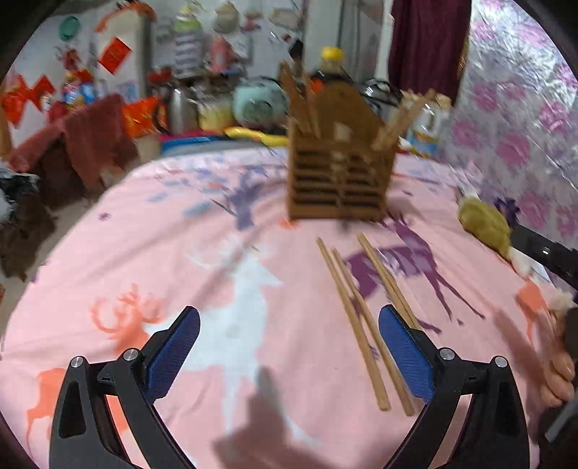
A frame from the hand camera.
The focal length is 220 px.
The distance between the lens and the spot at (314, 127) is 23 cm.
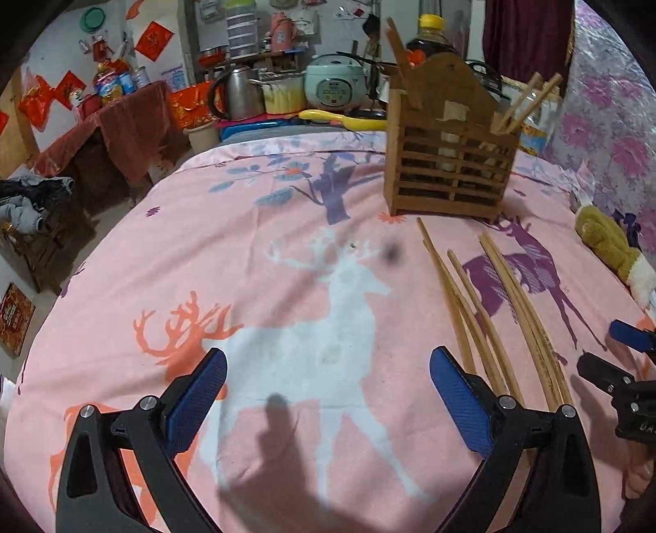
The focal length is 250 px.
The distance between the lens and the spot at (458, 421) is 8 cm.
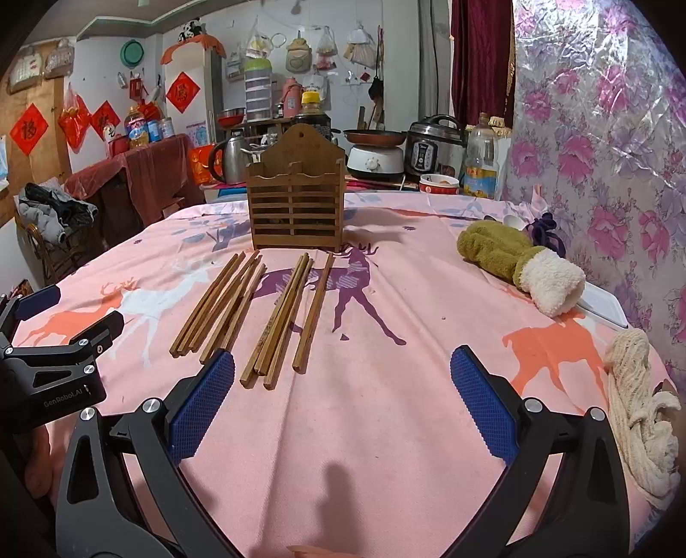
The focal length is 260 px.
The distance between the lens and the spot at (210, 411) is 8 cm.
